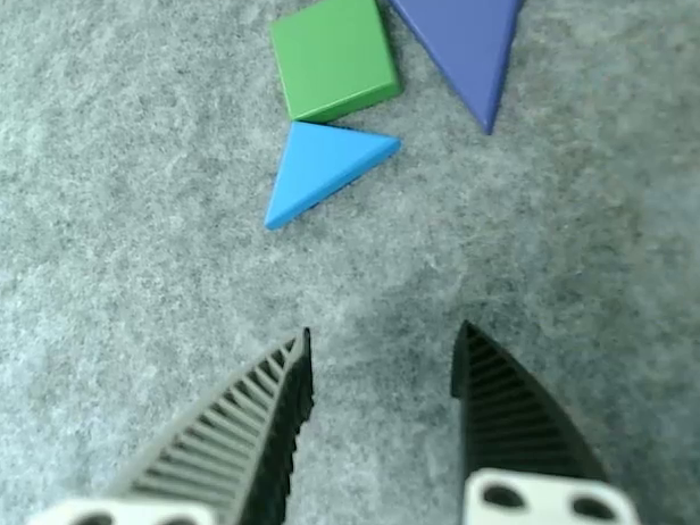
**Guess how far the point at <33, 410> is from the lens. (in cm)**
16.8 centimetres

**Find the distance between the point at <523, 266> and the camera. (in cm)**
13.8 centimetres

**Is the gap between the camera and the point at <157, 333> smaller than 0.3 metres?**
Yes

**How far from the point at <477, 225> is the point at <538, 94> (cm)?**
4.1 centimetres

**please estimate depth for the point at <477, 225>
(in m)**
0.142 metres

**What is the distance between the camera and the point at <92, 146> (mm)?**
180 millimetres

